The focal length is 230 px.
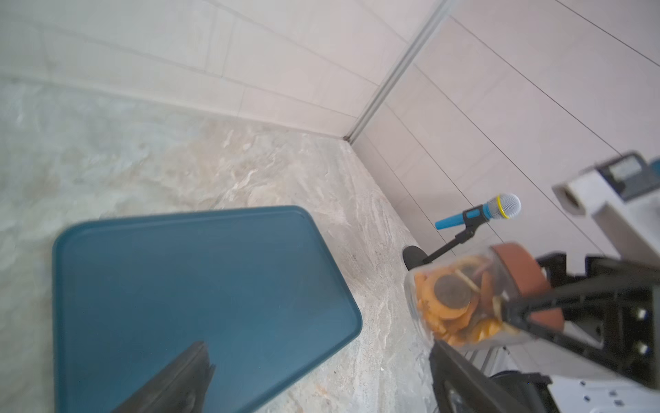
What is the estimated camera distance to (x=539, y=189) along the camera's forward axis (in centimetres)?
55.7

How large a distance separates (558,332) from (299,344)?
28.0 cm

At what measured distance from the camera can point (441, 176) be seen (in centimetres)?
70.5

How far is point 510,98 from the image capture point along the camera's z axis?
57.6 cm

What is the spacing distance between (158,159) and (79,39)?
0.21 meters

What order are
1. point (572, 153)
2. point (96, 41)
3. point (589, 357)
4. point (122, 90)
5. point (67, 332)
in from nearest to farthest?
point (589, 357) < point (67, 332) < point (96, 41) < point (122, 90) < point (572, 153)

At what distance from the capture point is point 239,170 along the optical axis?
0.47 meters

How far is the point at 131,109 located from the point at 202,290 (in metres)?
0.35

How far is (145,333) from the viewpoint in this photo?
251 millimetres

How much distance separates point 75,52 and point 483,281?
65.0 cm

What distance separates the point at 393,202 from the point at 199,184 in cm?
63.0

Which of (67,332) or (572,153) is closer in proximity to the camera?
(67,332)

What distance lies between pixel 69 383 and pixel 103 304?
6.6 cm

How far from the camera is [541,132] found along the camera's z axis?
0.55m

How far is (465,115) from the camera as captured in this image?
647 mm

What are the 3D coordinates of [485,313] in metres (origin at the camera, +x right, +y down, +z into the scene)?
(0.151, 0.083, 0.210)

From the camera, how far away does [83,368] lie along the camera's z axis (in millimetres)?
214

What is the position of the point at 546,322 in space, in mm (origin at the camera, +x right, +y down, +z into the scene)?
(184, 80, 187)

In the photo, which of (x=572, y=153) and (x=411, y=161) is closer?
(x=572, y=153)

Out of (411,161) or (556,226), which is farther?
(411,161)

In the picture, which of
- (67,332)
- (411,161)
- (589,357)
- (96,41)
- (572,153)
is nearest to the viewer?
(589,357)

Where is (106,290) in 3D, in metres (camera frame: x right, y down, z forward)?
(-0.237, 0.077, 0.254)

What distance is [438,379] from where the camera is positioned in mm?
84
